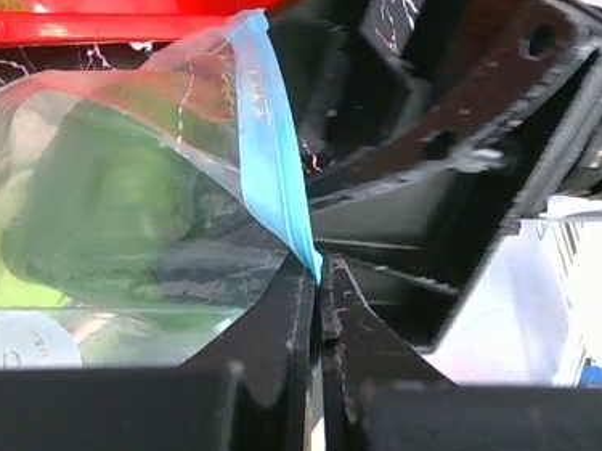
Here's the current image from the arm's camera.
Could you tell me how far apart point 239,344 and point 82,331 really are? Answer in centimetres. No need to be exact. Number only.
9
Report the point-to-point distance between the zipper near 275,145 and point 421,178. Answer in centimetres. No need to be exact. Number only.
4
Estimate the distance from the camera to the zipper near 275,145. Answer in centimetres. No need to be exact. Number only.
14
Is point 408,124 further back in the scene than point 421,178?
yes
For point 121,195 and point 239,344, how much farther from the camera is the first? Answer in centimetres. No need to be exact. Number only.
7
Let me know the depth of point 480,432. Answer in centimetres. No need to be exact. Number only.
3
I want to know how far point 480,432 is from point 121,195. Answer in centimetres. No need to be exact. Number only.
14
Guess how far point 82,331 is from the lens. Answer in centimetres. No need to be exact. Number only.
16
